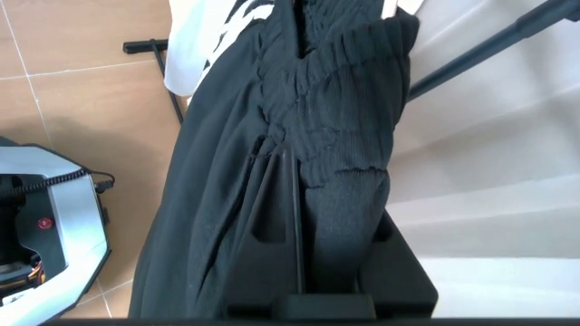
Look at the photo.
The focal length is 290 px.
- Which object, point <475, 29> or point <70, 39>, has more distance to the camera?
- Point <70, 39>
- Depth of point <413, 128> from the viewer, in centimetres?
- 72.9cm
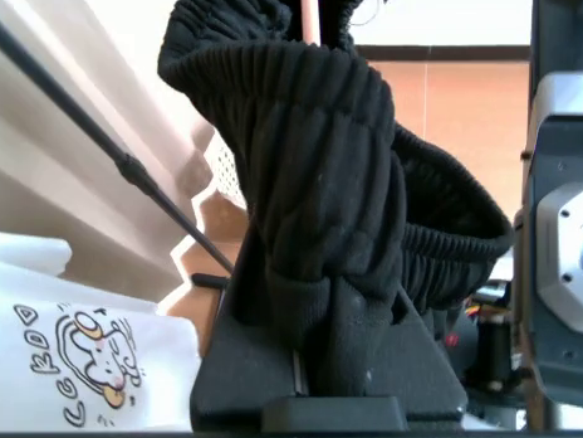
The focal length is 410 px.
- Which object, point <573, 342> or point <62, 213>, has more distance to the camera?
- Point <62, 213>
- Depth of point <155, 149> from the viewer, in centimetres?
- 115.7cm
